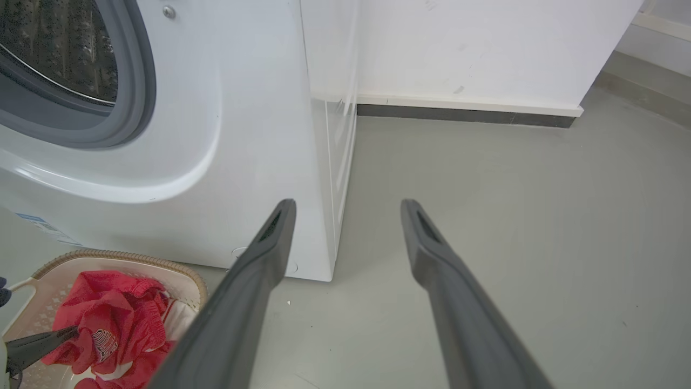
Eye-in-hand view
* **depth to the basket at pixel (186, 275) (mm):** 377
* **the dark skirting at pixel (464, 113) observed depth (mm):** 827
* **depth to the spot at pixel (119, 204) (mm):** 373
* **point-to-point distance the basket at pixel (186, 275)–the dark skirting at pixel (464, 113) (mm):** 834
* **the spot at pixel (119, 204) → the drum at pixel (64, 54) length (mm):** 300
* **lens-to-drum at pixel (64, 54) distance (mm):** 428
* **estimated depth of the spot at pixel (465, 276) (mm):** 76
* **the spot at pixel (223, 328) depth (mm):** 60
